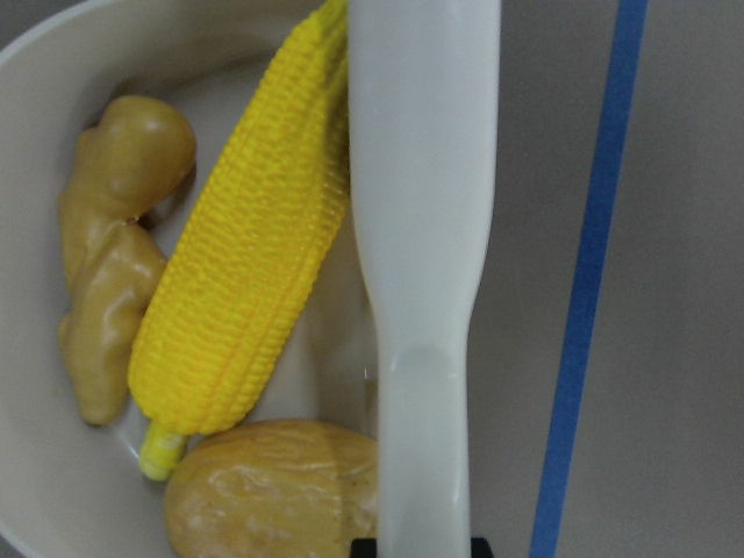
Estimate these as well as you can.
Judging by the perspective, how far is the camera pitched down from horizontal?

80 deg

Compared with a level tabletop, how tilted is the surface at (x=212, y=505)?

15 deg

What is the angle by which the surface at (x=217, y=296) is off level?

1 deg

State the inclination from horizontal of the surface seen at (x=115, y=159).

8 deg

